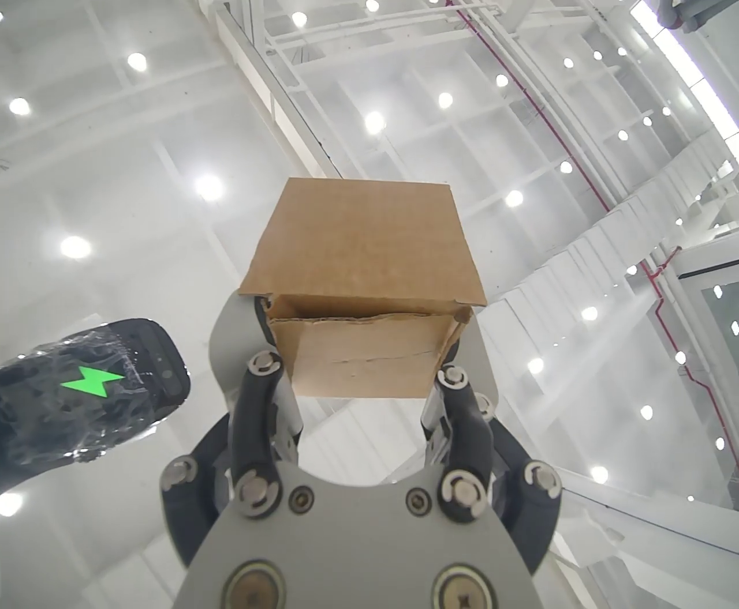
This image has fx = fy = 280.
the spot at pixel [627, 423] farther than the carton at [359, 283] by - 6.07 meters.
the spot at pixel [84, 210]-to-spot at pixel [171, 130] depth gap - 0.80 meters.
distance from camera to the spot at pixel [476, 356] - 0.10 meters.
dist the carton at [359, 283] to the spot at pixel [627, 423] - 9.25 meters.
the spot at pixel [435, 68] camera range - 6.14 meters.
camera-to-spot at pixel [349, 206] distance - 0.13 meters.
